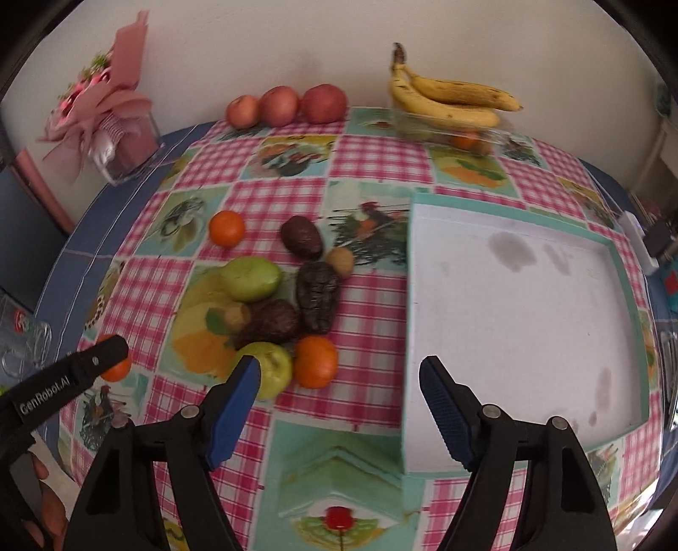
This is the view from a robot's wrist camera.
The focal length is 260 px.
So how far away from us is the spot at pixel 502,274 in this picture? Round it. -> It's 21 cm away.
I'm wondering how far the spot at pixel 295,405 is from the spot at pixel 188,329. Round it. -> approx 12 cm
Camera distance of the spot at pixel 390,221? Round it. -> That's 25 cm.
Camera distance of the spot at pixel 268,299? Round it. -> Maybe 21 cm.
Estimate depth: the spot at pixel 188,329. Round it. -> About 21 cm.
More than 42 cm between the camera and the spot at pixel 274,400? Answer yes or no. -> No
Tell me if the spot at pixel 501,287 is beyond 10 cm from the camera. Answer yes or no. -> Yes
